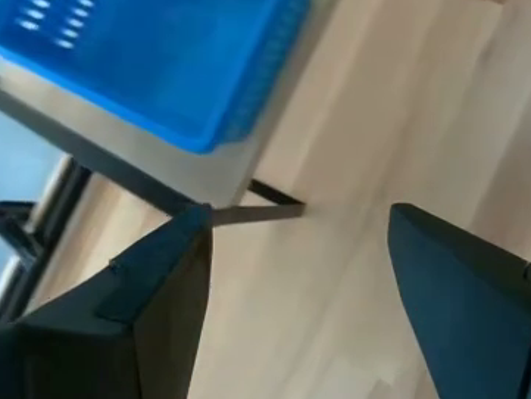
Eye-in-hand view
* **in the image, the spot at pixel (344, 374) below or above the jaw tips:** below
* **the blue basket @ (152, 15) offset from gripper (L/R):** left by 3.0in
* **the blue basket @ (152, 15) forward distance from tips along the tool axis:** 7.5in
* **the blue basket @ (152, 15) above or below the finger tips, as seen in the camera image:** above
